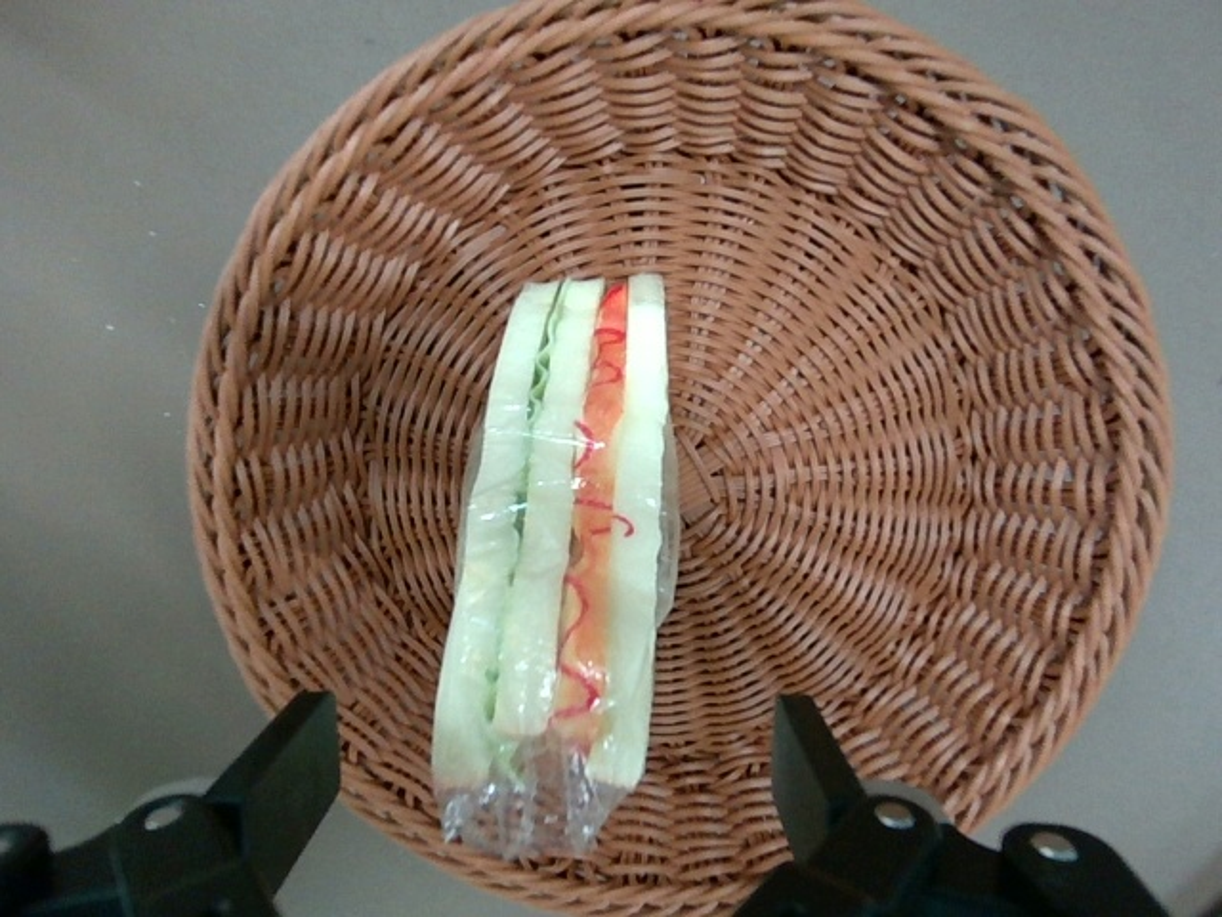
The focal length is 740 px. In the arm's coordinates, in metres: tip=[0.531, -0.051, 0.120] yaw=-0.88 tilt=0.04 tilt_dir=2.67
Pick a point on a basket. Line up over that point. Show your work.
Basket: at (919, 381)
Spot straight below the gripper: (561, 704)
Gap right in the picture ≈ 0.113 m
Gap up in the picture ≈ 0.063 m
Picture right, in the arm's axes = (cos(yaw), sin(yaw)) = (cos(-0.88), sin(-0.88)) = (0.637, -0.771)
Picture up, in the arm's axes = (-sin(yaw), cos(yaw)) = (0.771, 0.637)
Move = gap right × picture right + gap up × picture up = 0.113 × (0.637, -0.771) + 0.063 × (0.771, 0.637) = (0.121, -0.047) m
Target = tip + move = (0.531, -0.051) + (0.121, -0.047) = (0.652, -0.098) m
Length of the move = √(0.121² + (-0.047)²) = 0.130 m
Lined up before moving (within 0.02 m)? 0.130 ≥ 0.02, so no
